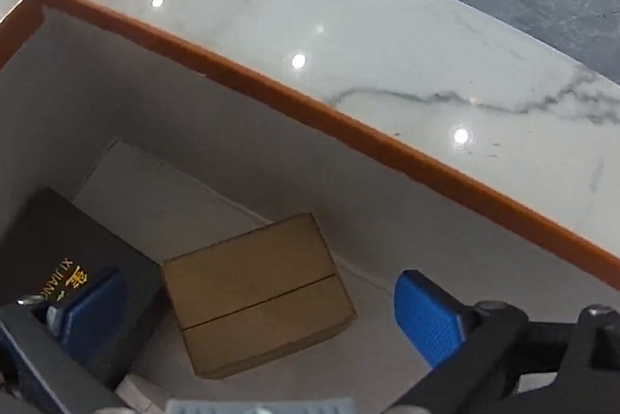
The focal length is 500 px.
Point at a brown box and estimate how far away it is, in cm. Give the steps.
Location: (257, 296)
Edge pixels: (179, 324), (335, 269)
Span in pixels = sqrt((335 - 179)^2 + (324 - 269)^2) = 165 px
Actual span: about 5.5 cm
Depth = focal length * actual span / span in pixels = 500 * 5.5 / 165 = 16.7 cm
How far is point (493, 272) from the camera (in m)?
0.130
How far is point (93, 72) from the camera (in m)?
0.189
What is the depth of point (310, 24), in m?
0.288
